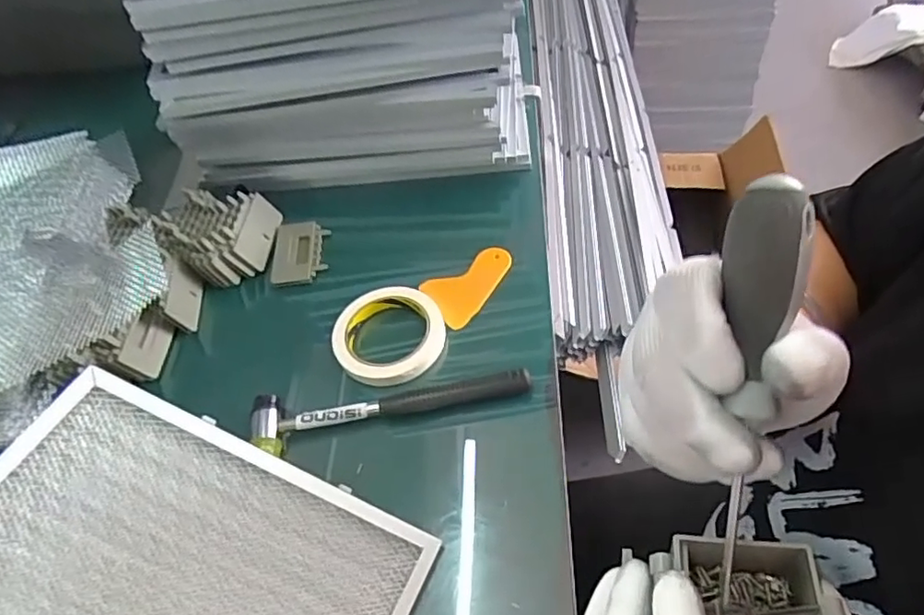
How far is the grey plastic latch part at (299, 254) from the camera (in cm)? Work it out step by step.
Endpoints: (299, 222), (299, 285)
Physical span ≈ 6.8 cm
Span in the image = 285 − 222 = 63 px
Focal length ≈ 600 px
Distance from the camera = focal length × physical span / span in the image = 600 × 6.8 / 63 = 64.8 cm
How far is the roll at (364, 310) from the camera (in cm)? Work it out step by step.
Endpoints: (331, 336), (447, 336)
Physical span ≈ 11.3 cm
Span in the image = 447 − 331 = 116 px
Distance from the camera = focal length × physical span / span in the image = 600 × 11.3 / 116 = 58.4 cm
